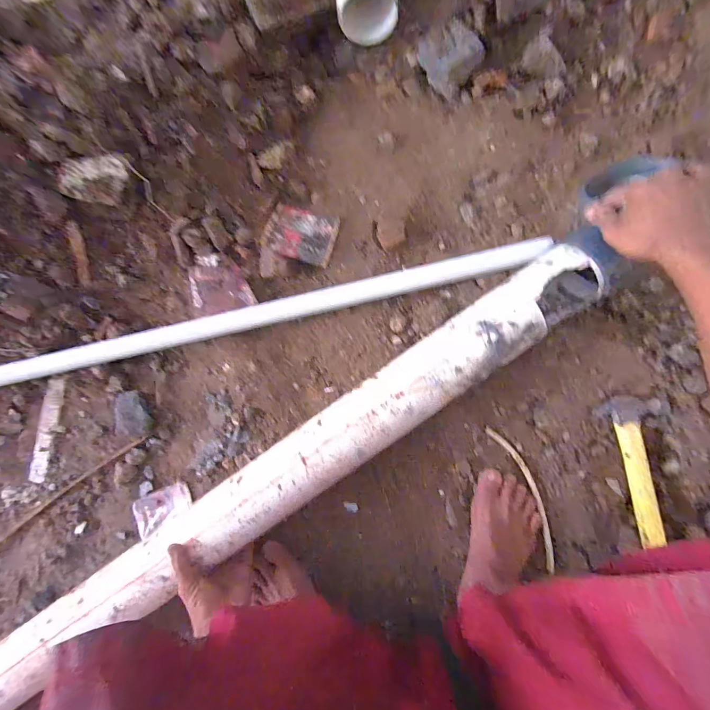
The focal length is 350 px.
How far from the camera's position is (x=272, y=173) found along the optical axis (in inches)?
22.46

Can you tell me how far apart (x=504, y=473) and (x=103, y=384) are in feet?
2.203

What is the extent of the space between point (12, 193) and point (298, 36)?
1.687 ft

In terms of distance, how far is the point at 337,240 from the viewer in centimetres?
56.4

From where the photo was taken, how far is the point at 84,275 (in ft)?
1.805

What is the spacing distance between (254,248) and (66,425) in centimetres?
45.3

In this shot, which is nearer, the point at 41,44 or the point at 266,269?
the point at 266,269

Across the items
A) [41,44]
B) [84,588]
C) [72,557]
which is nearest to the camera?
[84,588]

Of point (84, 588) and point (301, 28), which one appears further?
point (301, 28)

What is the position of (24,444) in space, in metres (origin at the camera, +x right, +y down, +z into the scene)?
(-0.582, 0.158, 0.589)

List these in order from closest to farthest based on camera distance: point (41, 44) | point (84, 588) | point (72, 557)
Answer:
point (84, 588)
point (72, 557)
point (41, 44)

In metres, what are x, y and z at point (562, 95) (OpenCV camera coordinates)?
(0.341, -0.428, 0.575)

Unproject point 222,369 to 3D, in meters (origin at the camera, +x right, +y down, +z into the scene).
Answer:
(-0.224, 0.025, 0.573)

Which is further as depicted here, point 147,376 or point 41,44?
point 41,44

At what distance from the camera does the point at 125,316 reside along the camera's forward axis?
576 millimetres

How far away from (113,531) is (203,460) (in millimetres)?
188

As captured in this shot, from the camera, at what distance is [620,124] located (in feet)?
1.904

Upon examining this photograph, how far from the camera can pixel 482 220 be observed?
575mm

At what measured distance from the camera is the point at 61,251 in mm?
534

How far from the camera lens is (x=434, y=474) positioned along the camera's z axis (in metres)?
0.549

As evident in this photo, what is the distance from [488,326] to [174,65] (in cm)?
60.3

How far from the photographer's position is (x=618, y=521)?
51.6 centimetres

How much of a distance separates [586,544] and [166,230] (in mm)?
803
